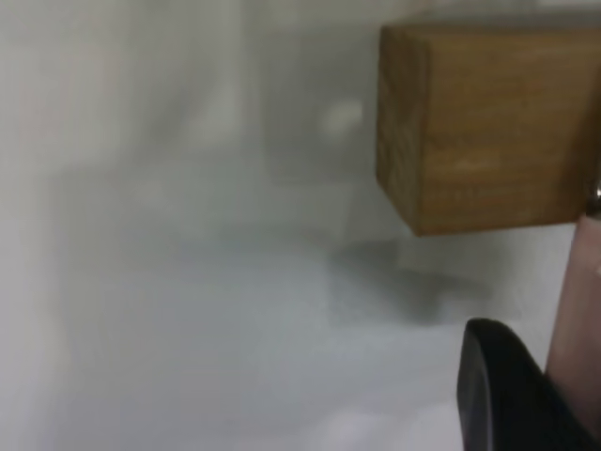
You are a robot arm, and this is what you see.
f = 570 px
[INFO] foreground pick, the surface at (414, 346) vs the surface at (111, 117): surface at (111, 117)
[INFO] the surface at (37, 300) distance to camera (cm): 15.0
[INFO] est. distance the surface at (111, 117) to the surface at (42, 207) (cm): 2.8
[INFO] the surface at (207, 210) depth (cm): 14.6
[INFO] distance from camera to the surface at (180, 325) (cm): 15.8
[INFO] spatial distance the surface at (414, 346) to the surface at (37, 300) (cm): 10.4
[INFO] the surface at (72, 314) depth value (cm): 15.3
